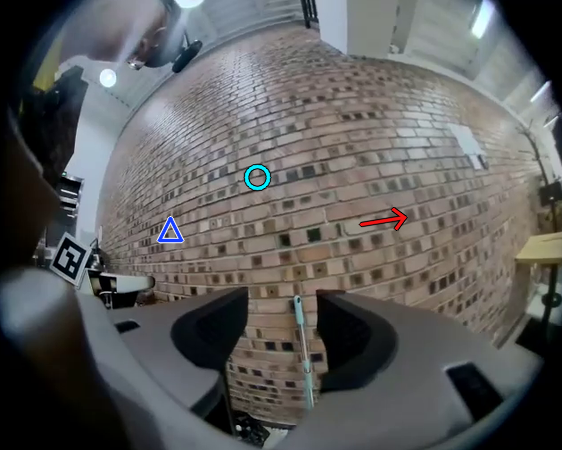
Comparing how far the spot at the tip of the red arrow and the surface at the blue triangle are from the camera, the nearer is the spot at the tip of the red arrow.
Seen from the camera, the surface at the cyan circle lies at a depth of 21in.
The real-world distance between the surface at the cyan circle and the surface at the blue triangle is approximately 23in.
